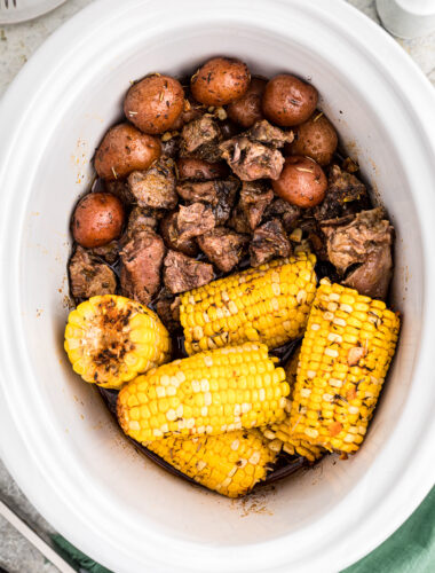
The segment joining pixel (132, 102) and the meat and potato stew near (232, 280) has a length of 12.4 cm.
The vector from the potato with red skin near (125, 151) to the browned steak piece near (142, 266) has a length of 7.1 cm.
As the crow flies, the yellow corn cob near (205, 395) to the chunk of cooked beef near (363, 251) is 12.5 cm.
